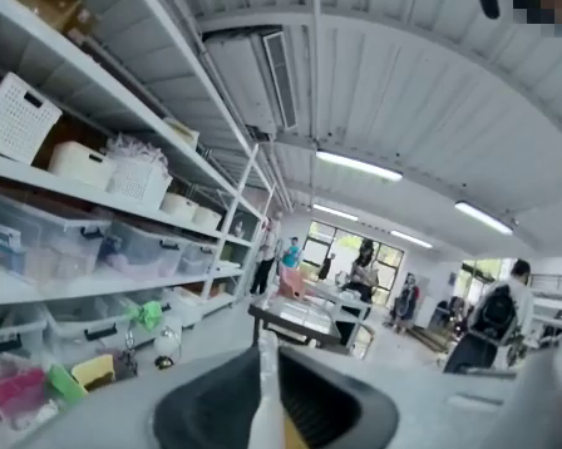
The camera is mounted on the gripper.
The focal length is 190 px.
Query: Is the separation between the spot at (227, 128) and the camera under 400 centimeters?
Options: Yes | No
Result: Yes
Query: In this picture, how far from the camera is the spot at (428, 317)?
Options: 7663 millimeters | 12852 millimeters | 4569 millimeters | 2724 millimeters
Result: 4569 millimeters
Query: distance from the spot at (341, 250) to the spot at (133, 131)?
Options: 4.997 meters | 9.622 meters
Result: 4.997 meters
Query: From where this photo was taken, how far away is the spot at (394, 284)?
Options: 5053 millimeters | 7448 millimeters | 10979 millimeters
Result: 5053 millimeters
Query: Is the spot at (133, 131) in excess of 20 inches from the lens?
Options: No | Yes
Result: Yes
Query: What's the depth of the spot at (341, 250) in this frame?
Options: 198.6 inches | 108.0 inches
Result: 198.6 inches
